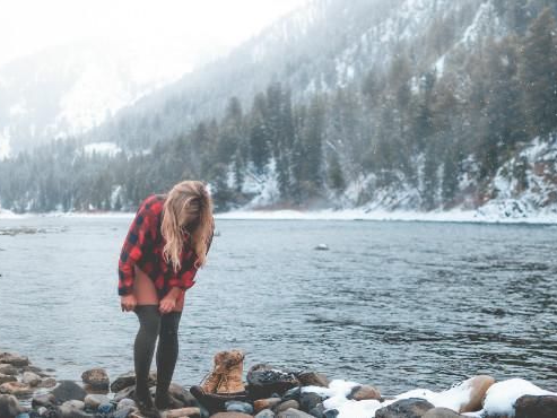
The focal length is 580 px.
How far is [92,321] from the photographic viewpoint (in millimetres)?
14564

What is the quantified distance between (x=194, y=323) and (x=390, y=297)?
6743mm

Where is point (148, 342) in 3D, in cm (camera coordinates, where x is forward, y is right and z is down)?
(620, -140, 144)

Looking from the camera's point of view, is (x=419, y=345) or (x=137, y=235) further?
(x=419, y=345)

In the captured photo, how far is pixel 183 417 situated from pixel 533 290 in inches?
611

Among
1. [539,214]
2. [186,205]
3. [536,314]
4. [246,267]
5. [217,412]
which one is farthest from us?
[539,214]

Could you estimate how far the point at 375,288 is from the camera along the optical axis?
795 inches

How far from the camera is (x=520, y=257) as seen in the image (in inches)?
1142

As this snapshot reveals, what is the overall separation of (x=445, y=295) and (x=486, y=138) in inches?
2467

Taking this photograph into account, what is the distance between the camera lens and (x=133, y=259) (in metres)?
5.91

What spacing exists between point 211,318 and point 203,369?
502 centimetres

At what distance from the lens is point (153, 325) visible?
6.11m

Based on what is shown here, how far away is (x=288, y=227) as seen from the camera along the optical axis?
2725 inches

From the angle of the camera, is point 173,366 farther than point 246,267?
No

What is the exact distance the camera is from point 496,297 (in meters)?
17.9

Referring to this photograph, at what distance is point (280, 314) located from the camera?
1564 centimetres

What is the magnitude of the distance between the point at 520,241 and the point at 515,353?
96.9 ft

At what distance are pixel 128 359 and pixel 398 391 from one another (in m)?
5.02

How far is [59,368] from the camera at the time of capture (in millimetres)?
10163

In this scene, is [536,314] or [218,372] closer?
[218,372]

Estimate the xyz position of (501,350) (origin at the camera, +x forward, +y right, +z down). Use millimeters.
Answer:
(11520, 4391, 2799)

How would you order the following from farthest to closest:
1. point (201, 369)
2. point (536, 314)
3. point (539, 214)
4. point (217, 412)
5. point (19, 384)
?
point (539, 214) → point (536, 314) → point (201, 369) → point (19, 384) → point (217, 412)

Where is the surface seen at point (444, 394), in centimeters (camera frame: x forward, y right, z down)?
(717, 204, 229)
